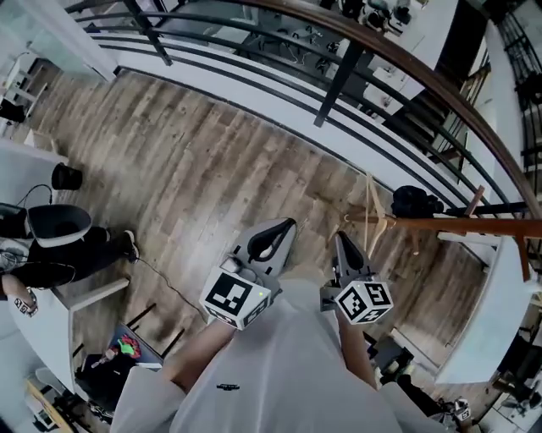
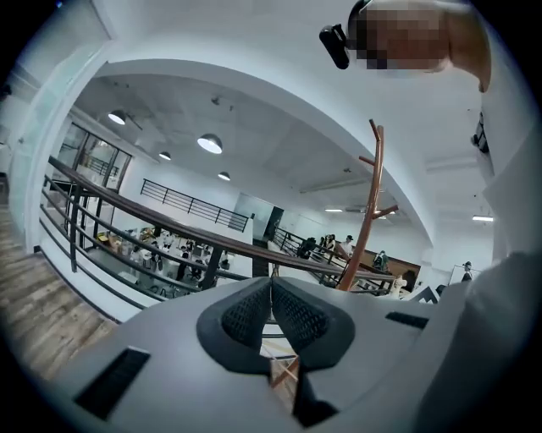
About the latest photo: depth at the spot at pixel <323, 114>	39.0 inches
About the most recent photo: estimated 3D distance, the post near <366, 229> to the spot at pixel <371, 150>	55.2 inches
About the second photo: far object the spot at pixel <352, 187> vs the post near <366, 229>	The spot at pixel <352, 187>
